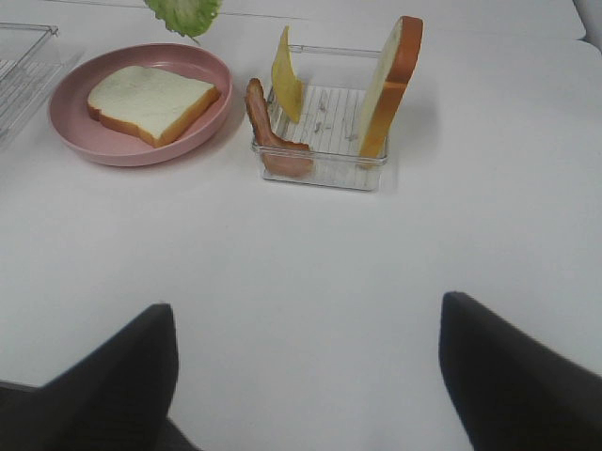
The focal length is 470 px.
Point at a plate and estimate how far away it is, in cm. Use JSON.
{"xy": [101, 145], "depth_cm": 51.6}
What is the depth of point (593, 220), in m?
0.45
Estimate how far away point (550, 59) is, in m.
0.63
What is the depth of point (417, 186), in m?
0.48
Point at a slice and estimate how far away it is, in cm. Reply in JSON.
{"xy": [151, 103], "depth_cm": 52.9}
